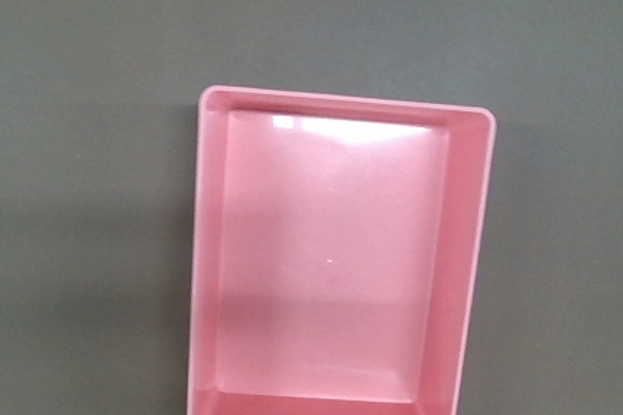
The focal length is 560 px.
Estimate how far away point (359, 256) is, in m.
0.58
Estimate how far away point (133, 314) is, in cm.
58.1
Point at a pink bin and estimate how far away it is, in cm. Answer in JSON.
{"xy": [341, 206], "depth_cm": 56.7}
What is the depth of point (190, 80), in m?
0.54
